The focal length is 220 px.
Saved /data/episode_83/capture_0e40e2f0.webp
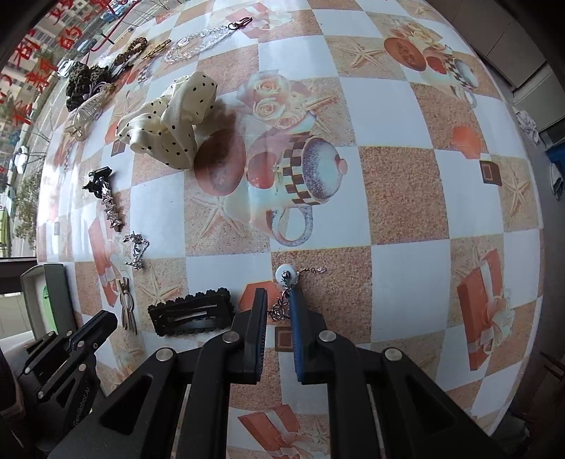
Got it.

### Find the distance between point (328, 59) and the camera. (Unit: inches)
The estimated depth of point (328, 59) from the camera is 5.2 inches.

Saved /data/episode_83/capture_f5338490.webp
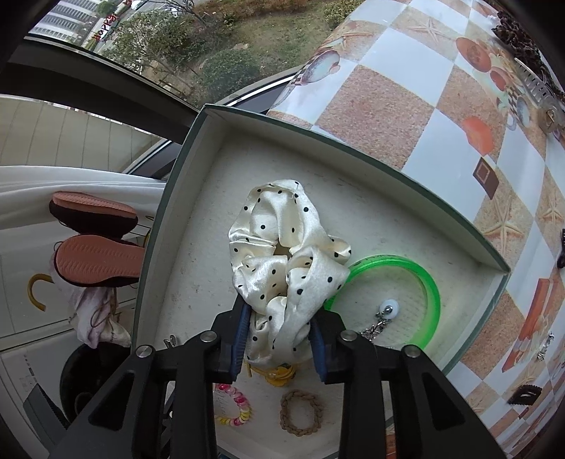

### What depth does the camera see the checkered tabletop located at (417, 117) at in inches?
The distance between the lens and the checkered tabletop located at (417, 117) is 4.2 inches.

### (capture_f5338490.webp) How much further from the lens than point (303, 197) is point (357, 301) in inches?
Along the optical axis, point (357, 301) lies beyond point (303, 197) by 0.8 inches.

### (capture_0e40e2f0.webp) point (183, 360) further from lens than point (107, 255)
No.

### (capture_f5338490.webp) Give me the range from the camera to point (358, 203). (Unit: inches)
From where the picture was taken, point (358, 203) is about 4.9 inches away.

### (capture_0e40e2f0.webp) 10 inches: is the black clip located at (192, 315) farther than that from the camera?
No.

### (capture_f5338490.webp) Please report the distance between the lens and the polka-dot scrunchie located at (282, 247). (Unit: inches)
The camera sees the polka-dot scrunchie located at (282, 247) at a depth of 4.3 inches.

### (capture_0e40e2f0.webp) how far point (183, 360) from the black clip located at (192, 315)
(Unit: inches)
The actual distance between point (183, 360) and the black clip located at (192, 315) is close to 3.4 inches.

